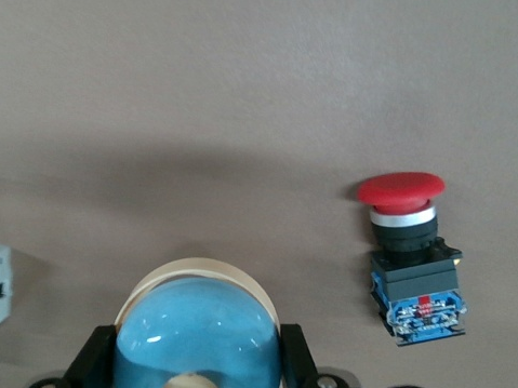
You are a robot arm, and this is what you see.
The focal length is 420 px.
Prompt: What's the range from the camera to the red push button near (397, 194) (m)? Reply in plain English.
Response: The camera sees the red push button near (397, 194) at a depth of 0.19 meters.

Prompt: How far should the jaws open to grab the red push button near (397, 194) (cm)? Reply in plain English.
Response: The true width of the red push button near (397, 194) is 3 centimeters.

